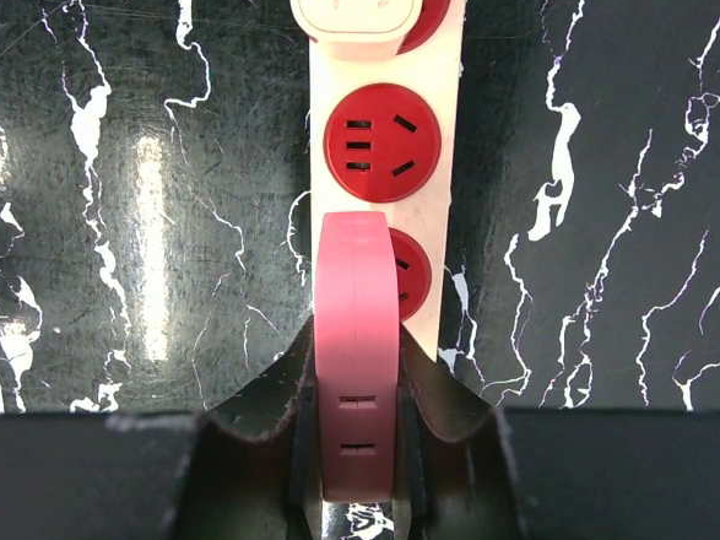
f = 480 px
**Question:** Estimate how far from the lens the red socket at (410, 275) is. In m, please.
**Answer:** 0.160 m

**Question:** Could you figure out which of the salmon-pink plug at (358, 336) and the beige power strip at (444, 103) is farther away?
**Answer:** the beige power strip

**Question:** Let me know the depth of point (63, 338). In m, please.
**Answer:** 0.209 m

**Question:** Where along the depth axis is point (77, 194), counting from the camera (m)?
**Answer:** 0.187 m

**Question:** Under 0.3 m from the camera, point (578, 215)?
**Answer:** yes

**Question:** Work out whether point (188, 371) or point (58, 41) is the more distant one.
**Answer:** point (188, 371)

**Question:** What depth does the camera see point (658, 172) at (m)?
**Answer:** 0.181 m

